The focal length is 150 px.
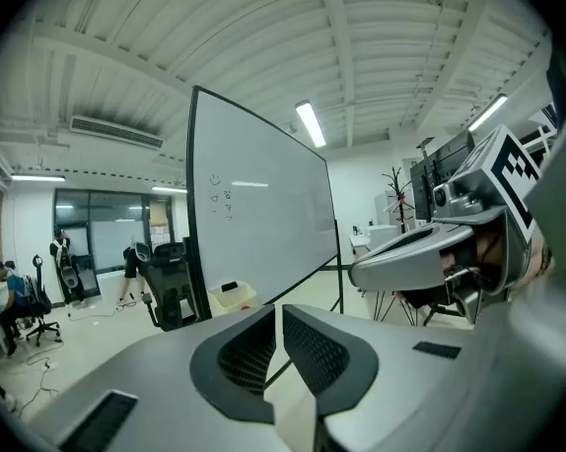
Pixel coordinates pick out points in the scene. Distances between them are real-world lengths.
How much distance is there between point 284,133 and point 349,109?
6.368 ft

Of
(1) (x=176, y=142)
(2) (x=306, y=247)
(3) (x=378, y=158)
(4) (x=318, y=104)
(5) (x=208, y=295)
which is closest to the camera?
(5) (x=208, y=295)

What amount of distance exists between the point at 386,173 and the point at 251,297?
3.572m

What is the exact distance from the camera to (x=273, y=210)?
2.208ft

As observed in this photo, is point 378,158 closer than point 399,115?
No

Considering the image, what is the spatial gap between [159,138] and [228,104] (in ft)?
6.981

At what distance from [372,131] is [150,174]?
5.499 metres

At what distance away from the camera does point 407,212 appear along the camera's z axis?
175.8 centimetres

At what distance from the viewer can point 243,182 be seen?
1.798 ft

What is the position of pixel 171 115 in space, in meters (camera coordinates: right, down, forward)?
(-1.644, -1.639, 1.583)

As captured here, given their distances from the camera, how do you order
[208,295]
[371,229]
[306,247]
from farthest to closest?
[371,229]
[306,247]
[208,295]

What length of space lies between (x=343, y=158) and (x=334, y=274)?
2617 mm

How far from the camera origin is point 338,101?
73.35 inches

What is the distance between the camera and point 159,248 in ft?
3.193

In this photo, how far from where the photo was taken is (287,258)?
716 mm

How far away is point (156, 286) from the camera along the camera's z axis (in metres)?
0.900

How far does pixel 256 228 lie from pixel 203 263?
24.4cm

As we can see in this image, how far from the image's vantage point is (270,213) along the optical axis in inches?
25.76

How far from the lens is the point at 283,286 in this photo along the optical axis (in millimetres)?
671

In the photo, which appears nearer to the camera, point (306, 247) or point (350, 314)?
point (306, 247)

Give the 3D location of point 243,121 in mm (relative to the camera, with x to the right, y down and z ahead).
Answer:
(-176, -463, 569)

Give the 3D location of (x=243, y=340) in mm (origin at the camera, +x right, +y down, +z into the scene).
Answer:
(-22, 63, 68)
